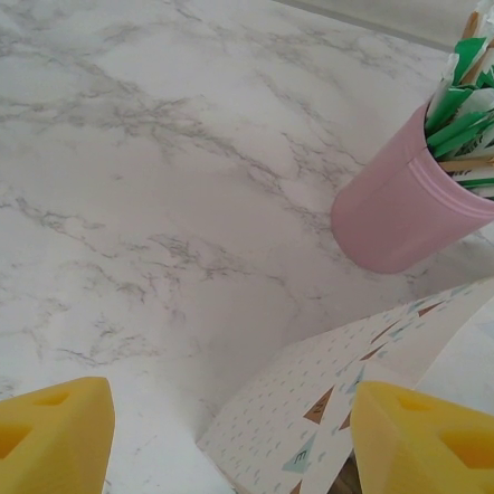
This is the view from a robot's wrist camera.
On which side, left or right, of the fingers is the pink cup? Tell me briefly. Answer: Right, as far as I can tell.
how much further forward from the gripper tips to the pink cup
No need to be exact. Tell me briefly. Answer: Close to 25cm.
